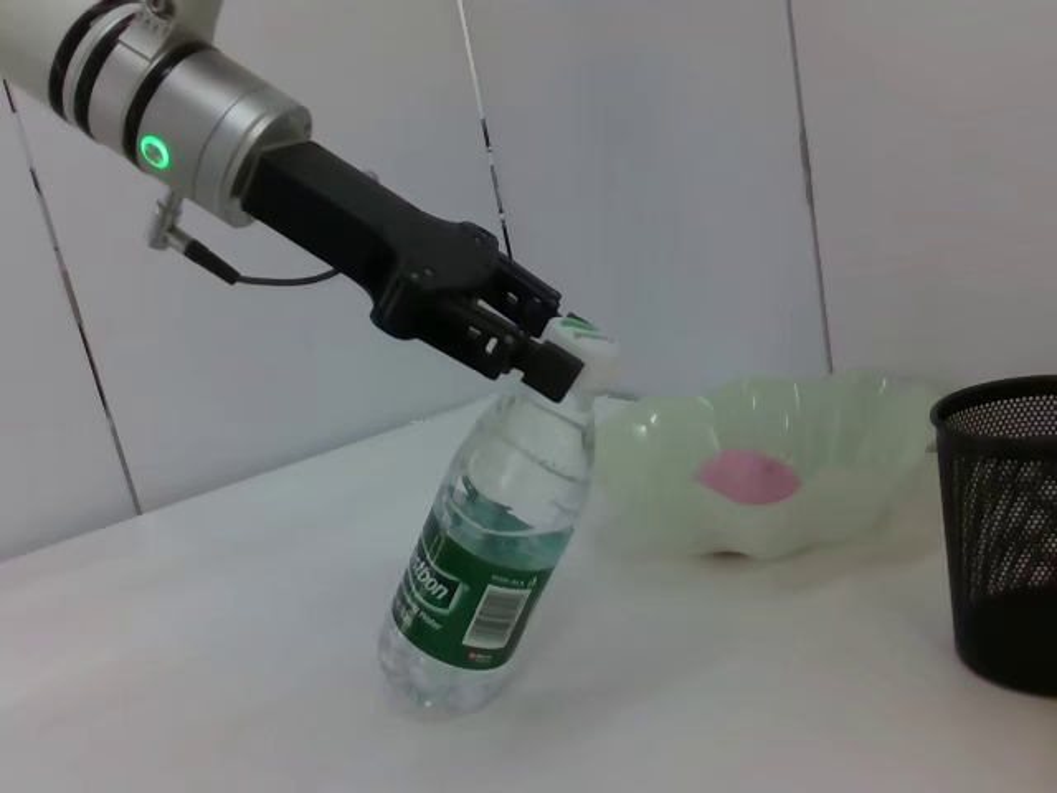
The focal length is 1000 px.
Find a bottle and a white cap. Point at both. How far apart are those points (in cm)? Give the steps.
Bottle: at (512, 496), depth ≈ 40.7 cm
White cap: at (578, 337), depth ≈ 40.6 cm
Offset across the image ≈ 7.0 cm
Depth offset = 40.7 - 40.6 = 0.1 cm
Total distance = √(offset across the image² + depth offset²) = √(7.0² + 0.1²) = 7.0 cm
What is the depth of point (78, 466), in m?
0.86
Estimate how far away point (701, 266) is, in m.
0.80
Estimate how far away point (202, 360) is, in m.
0.89
